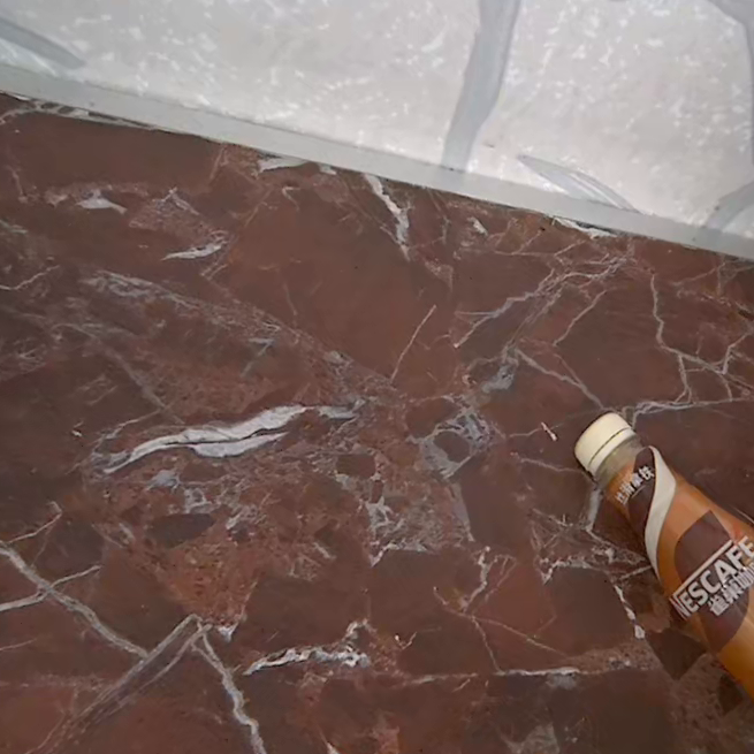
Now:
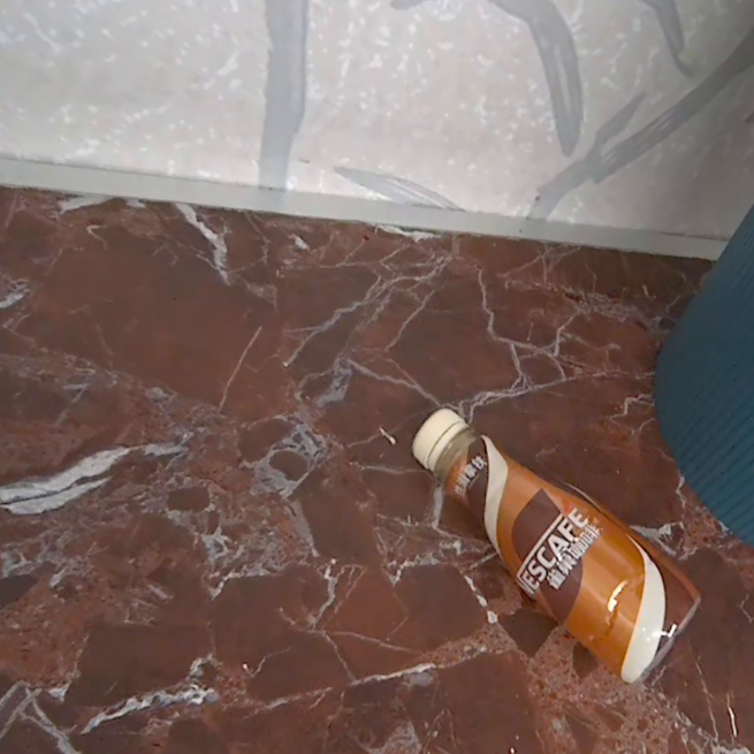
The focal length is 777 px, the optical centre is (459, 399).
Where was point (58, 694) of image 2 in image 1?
[225, 633]
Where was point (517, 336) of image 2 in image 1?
[686, 348]
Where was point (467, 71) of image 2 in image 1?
[671, 71]
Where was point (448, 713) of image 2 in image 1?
[588, 721]
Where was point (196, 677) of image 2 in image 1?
[351, 640]
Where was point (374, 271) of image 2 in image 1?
[548, 263]
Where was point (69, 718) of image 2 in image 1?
[234, 658]
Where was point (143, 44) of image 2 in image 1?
[357, 15]
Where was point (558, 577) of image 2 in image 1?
[721, 604]
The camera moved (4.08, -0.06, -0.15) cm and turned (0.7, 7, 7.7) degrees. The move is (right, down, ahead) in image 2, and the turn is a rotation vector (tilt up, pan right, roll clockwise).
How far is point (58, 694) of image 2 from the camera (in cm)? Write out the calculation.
Same point in image 1: (225, 633)
Lens distortion: small, but non-square pixels can throw off triangulation
Depth by eye ≈ 33.5 cm
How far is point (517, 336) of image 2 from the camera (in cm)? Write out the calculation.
Same point in image 1: (686, 348)
Lens distortion: small
With the camera's turn undone = (686, 348) rotated by (-0.7, -7, -7.7) degrees = (578, 336)
Parallax in x = 578 - 517 = 61 px
Pixels from centre = 578 - 459 = 119 px
Depth = (focal length · move right - pixels from centre · move ahead) / parallax = (777 · 4.08 - 119 · (-0.15)) / 61 = (3170.16 - (-17.85)) / 61 = 3188.01 / 61 = 52.3 cm
